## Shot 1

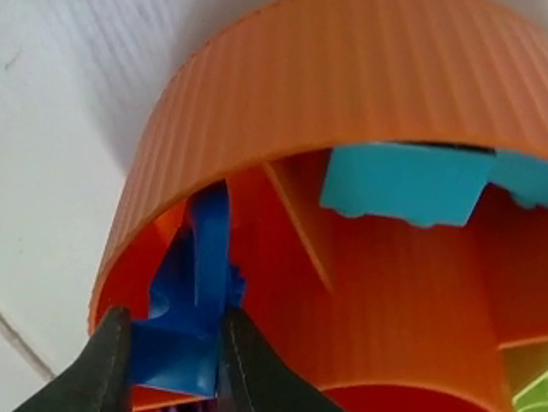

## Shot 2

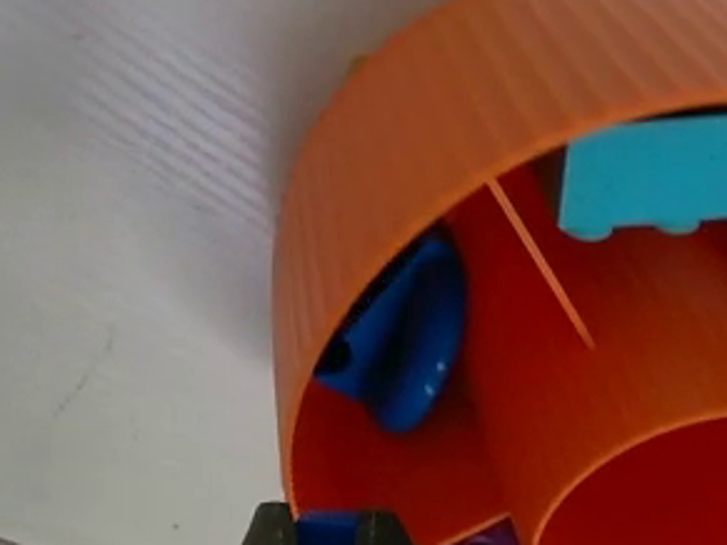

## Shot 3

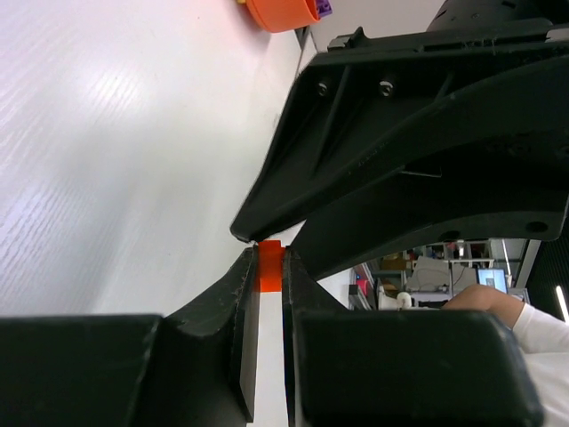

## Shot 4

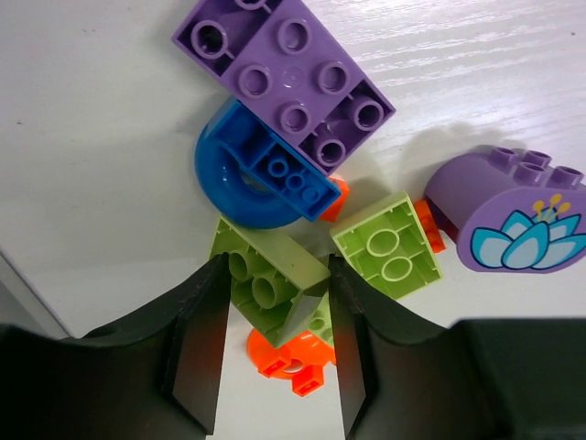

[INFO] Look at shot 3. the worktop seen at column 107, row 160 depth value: 27.1 cm
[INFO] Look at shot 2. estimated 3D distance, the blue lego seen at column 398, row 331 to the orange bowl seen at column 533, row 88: 7.8 cm
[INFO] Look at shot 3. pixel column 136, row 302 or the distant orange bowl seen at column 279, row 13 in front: Pixel column 136, row 302
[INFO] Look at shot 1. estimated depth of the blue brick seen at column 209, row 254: 14.0 cm
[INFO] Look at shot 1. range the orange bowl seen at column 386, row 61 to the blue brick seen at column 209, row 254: 5.6 cm
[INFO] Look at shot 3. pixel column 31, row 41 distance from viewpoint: 22.5 cm
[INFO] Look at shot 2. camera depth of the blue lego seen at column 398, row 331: 23.2 cm
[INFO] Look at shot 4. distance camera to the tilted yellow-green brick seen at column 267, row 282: 14.1 cm
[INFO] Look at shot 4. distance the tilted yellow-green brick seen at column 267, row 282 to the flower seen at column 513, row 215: 9.3 cm
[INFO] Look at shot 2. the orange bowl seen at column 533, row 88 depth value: 17.2 cm
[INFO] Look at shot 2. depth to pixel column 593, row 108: 15.8 cm
